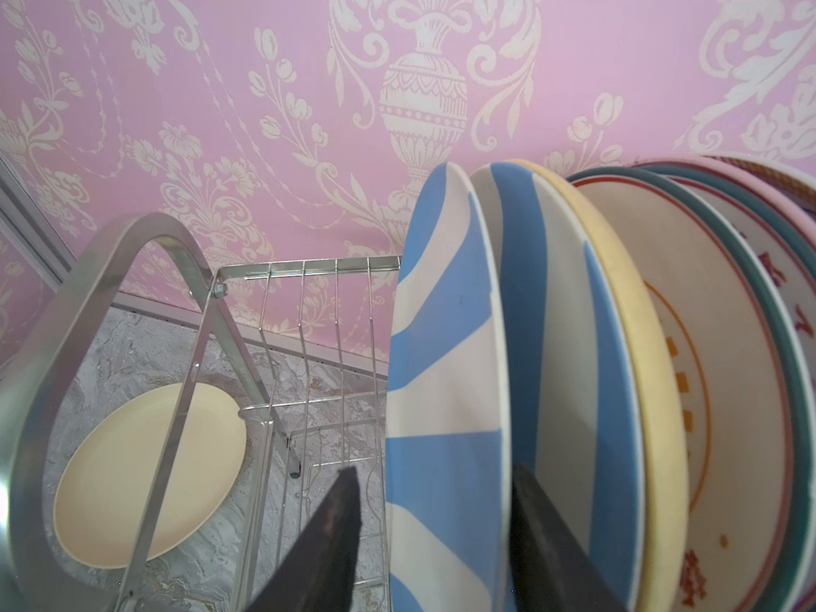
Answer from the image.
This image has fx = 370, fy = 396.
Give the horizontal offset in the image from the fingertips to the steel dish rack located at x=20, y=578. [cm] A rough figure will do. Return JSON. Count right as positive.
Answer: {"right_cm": -12}
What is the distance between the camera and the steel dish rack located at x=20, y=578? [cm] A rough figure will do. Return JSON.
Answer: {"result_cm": 11}
